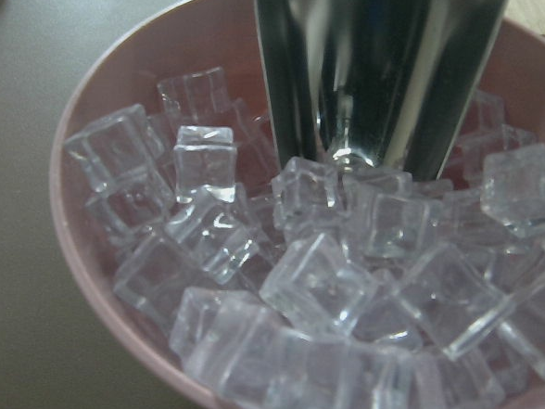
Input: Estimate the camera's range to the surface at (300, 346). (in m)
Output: 0.117
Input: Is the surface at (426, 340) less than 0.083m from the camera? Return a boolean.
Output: False
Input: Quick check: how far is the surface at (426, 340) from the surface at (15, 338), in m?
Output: 0.184
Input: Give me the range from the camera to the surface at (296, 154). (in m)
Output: 0.198
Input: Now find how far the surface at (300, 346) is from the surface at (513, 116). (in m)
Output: 0.157
